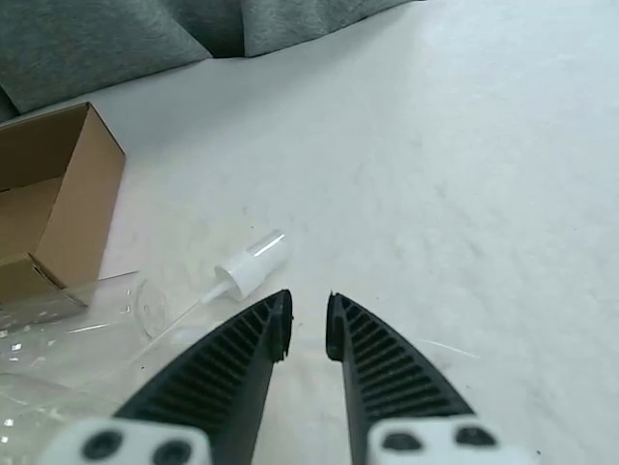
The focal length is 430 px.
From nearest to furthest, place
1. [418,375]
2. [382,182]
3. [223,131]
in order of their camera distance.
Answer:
[418,375] → [382,182] → [223,131]

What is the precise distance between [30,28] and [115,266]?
24.7cm

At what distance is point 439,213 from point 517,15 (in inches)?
9.62

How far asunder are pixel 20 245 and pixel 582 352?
351 millimetres

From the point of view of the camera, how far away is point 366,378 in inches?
3.81

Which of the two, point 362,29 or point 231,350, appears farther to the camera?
point 362,29

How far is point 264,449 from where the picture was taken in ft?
0.618

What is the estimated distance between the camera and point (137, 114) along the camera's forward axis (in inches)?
15.92

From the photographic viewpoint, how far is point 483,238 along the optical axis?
237mm

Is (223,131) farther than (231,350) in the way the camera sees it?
Yes

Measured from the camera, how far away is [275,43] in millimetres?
420

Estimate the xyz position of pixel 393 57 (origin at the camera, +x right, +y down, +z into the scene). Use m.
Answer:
(0.064, -0.152, 0.379)

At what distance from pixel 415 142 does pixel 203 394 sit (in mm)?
248

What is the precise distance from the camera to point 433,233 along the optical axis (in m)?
0.246

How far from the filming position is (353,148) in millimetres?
310

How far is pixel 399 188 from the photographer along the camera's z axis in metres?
0.275

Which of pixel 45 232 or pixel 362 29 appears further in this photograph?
pixel 362 29

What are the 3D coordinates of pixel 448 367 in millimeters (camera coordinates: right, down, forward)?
(58, 60, 195)

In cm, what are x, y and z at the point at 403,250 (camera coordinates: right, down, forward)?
(4.7, 1.0, 24.2)

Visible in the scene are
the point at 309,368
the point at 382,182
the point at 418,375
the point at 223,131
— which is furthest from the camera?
the point at 223,131

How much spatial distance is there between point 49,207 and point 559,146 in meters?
0.361

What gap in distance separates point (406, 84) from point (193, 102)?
191 mm

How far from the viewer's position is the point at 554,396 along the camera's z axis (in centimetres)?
17.8
